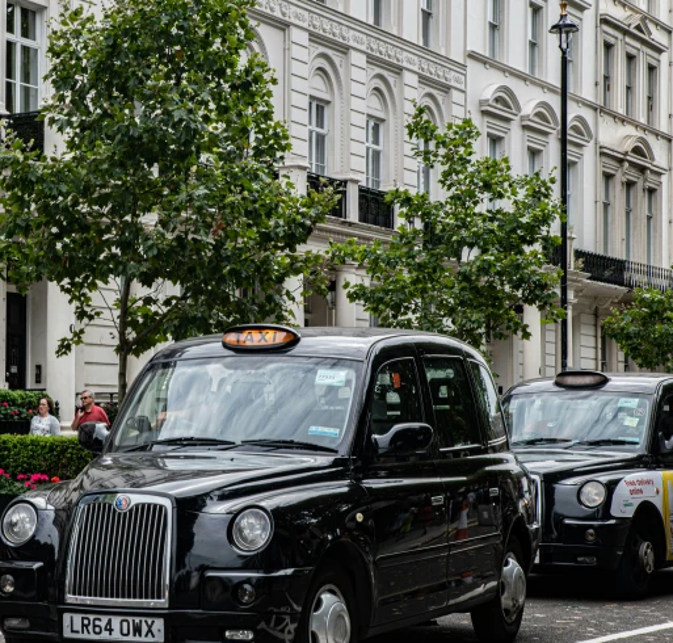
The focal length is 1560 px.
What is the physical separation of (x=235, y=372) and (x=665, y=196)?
47.3m

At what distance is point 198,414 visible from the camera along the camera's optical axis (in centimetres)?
878

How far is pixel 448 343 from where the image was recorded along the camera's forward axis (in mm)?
9950

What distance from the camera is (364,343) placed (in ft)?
29.5

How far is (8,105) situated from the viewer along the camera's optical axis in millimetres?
26891

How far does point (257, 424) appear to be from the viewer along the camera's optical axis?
8.60 meters

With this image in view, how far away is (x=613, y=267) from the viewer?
49088 millimetres

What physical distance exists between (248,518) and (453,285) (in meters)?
20.3

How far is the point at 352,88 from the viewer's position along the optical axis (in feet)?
119

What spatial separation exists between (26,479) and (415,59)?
894 inches

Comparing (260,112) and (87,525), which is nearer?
(87,525)

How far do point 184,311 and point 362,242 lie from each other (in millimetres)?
15502

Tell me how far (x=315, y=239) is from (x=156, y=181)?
13.9 m

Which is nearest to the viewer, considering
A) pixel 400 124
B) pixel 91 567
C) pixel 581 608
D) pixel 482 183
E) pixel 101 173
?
pixel 91 567

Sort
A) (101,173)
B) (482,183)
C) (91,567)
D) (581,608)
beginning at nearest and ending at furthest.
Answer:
1. (91,567)
2. (581,608)
3. (101,173)
4. (482,183)

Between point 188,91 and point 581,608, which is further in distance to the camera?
point 188,91

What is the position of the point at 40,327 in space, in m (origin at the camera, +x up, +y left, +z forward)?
(-0.10, 5.26, 27.57)

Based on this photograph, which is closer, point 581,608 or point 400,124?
point 581,608

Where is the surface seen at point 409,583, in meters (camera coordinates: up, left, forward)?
(-1.45, -0.41, 8.65)

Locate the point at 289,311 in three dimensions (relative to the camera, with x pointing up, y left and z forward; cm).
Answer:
(14, 65, 2150)

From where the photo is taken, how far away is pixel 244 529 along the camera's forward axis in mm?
7490

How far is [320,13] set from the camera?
35211 mm

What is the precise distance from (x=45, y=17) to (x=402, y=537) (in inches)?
832
